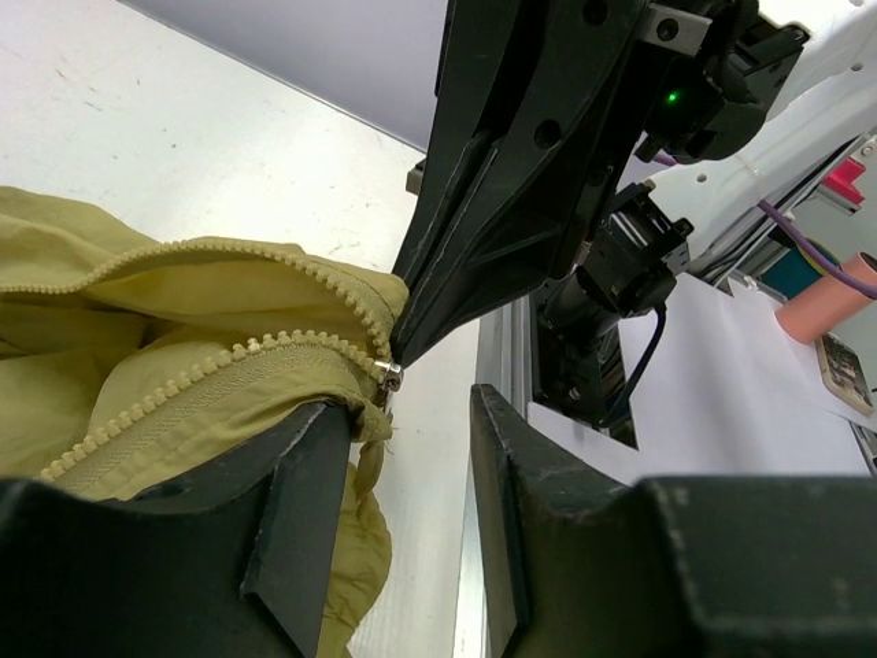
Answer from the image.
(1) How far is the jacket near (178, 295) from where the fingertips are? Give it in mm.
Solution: 94mm
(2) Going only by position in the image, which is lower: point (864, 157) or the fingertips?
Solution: the fingertips
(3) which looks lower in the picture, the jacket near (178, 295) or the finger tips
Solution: the finger tips
